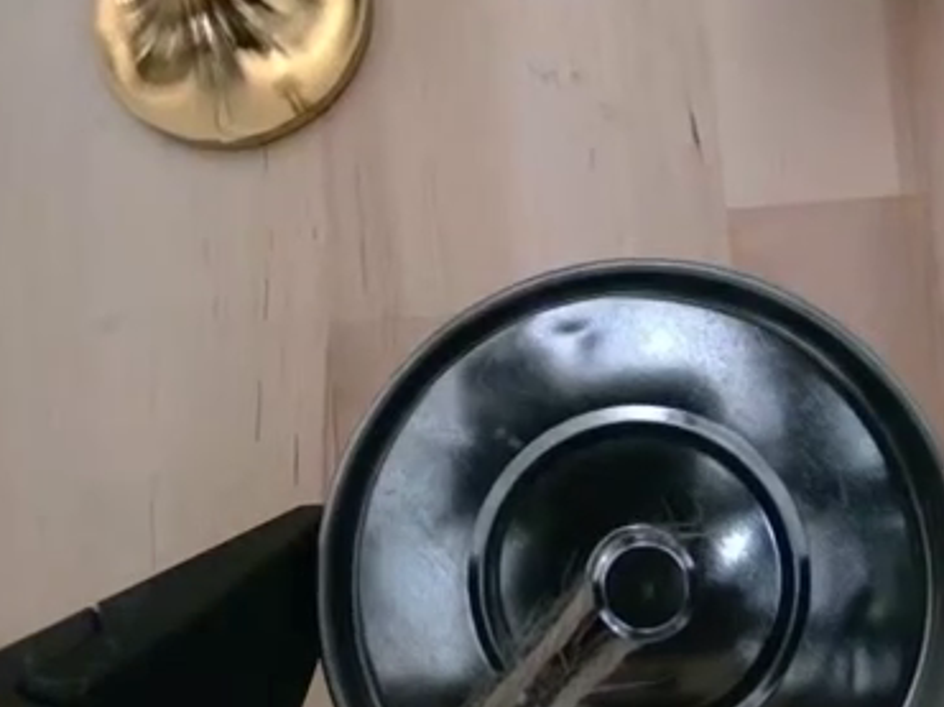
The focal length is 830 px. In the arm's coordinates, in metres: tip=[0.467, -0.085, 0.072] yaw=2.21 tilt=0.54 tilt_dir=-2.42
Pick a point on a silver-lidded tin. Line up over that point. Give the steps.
Silver-lidded tin: at (644, 575)
Where the gripper would land: (636, 551)
Gap right in the image ~ 0.000 m
Gap up in the image ~ -0.004 m
Image right, in the arm's axes = (cos(yaw), sin(yaw)) = (cos(2.21), sin(2.21)) = (-0.597, 0.803)
Image up, in the arm's axes = (-sin(yaw), cos(yaw)) = (-0.803, -0.597)
Move = gap right * image right + gap up * image up = 0.000 * (-0.597, 0.803) + (-0.004) * (-0.803, -0.597) = (0.003, 0.002) m
Goal = tip + move = (0.467, -0.085) + (0.003, 0.002) = (0.470, -0.083) m
Length of the move = sqrt(0.003**2 + 0.002**2) = 0.004 m
Lined up before the move (within 0.02 m)? 0.004 < 0.02, so yes
